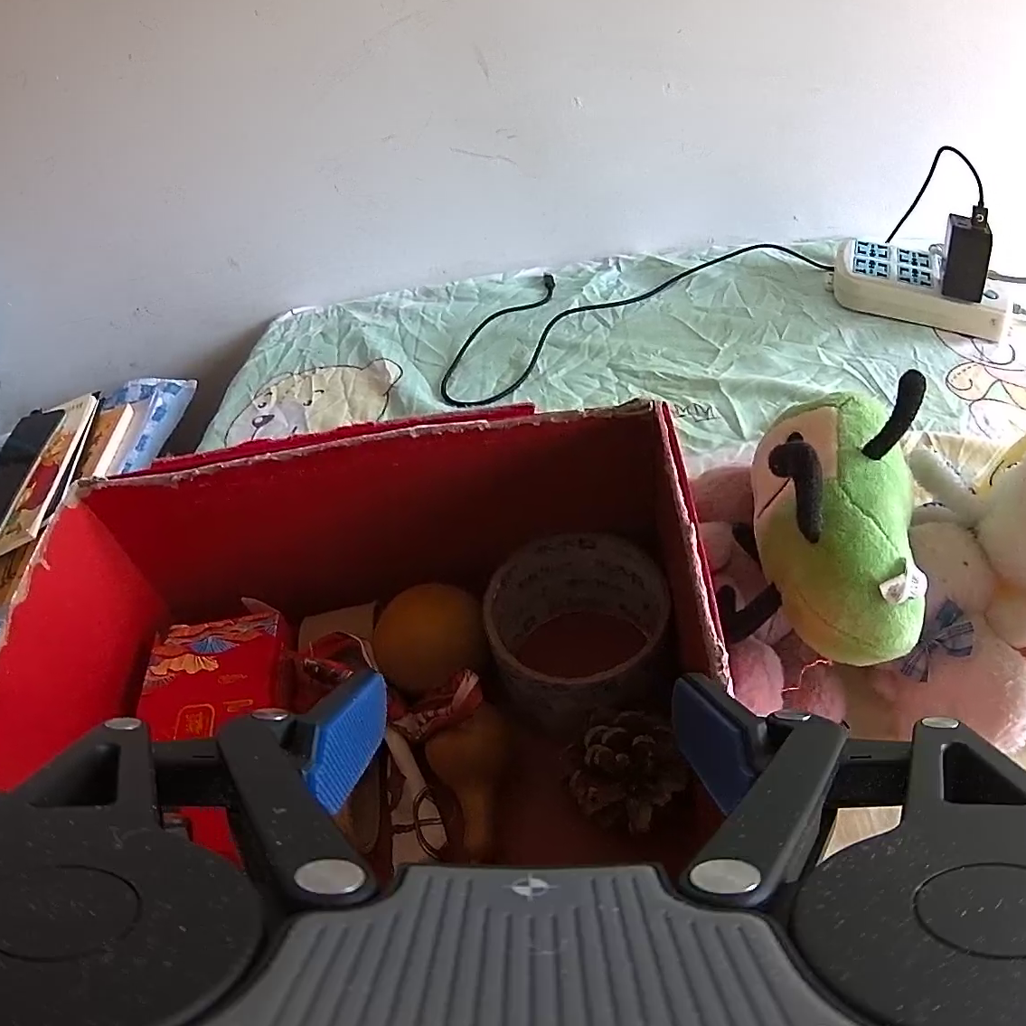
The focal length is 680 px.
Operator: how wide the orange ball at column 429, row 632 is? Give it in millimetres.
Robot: The orange ball at column 429, row 632: about 46 millimetres.
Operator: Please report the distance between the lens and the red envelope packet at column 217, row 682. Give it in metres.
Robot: 0.262 metres, roughly.
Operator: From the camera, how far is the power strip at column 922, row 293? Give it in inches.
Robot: 16.5 inches or so.
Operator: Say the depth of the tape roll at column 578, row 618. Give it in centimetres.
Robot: The tape roll at column 578, row 618 sits about 30.1 centimetres away.
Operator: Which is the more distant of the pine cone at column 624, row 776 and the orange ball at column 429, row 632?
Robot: Farther: the orange ball
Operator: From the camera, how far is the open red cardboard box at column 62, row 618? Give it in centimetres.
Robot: Approximately 23.5 centimetres.
